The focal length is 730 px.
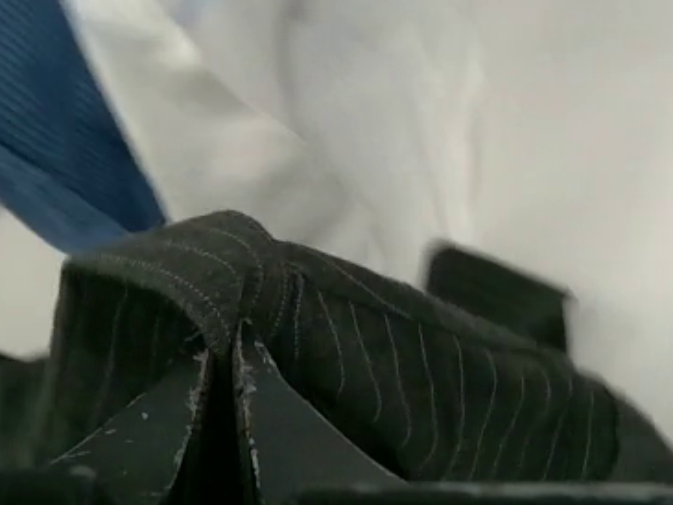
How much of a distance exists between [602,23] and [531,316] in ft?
1.05

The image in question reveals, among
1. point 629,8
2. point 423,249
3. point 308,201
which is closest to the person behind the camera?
point 308,201

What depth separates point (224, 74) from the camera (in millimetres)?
400

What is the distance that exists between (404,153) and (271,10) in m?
0.17

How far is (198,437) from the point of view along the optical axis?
0.09m

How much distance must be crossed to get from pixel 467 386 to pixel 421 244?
42.4 cm

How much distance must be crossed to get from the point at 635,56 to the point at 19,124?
500mm

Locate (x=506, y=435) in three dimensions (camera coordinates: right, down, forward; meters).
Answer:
(0.039, 0.043, 0.177)

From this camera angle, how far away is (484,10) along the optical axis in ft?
2.38

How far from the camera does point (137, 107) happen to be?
1.220 feet

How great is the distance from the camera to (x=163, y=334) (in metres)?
0.12

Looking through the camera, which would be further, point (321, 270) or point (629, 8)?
point (629, 8)

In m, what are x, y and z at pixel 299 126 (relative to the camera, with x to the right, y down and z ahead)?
(-0.035, -0.116, 0.662)

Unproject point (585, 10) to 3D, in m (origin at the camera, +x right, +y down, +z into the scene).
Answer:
(0.223, -0.220, 0.679)

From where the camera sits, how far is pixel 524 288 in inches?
19.68

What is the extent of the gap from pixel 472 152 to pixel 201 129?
0.30 m

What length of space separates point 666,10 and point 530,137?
0.16 metres

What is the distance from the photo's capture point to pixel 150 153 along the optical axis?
1.266 ft

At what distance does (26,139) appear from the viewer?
0.52 m

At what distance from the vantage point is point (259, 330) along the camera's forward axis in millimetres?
139

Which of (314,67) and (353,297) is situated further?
(314,67)

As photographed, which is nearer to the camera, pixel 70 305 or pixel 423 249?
pixel 70 305

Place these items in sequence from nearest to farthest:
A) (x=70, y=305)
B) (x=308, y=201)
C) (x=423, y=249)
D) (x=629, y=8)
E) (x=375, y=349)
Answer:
(x=70, y=305), (x=375, y=349), (x=308, y=201), (x=423, y=249), (x=629, y=8)
